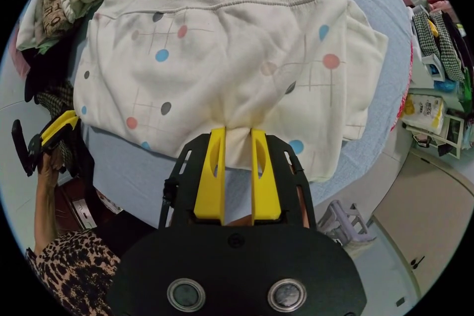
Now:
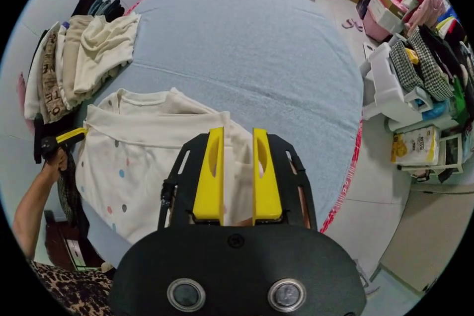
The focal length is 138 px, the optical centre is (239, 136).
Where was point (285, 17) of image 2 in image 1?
out of view
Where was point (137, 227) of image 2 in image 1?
[195, 107]
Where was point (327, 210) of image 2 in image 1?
[401, 95]
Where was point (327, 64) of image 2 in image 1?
out of view
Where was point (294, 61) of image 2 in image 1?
out of view
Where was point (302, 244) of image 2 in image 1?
on the gripper
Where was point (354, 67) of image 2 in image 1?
out of view
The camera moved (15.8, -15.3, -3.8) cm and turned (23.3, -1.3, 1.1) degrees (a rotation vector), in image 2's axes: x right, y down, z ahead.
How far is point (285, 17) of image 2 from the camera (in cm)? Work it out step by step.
Same point in image 1: out of view, so can't triangulate
Estimated depth ≈ 26.6 cm
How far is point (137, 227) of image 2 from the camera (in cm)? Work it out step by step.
Same point in image 1: (195, 107)
Lens distortion: too large to triangulate
Estimated depth ≈ 20.0 cm
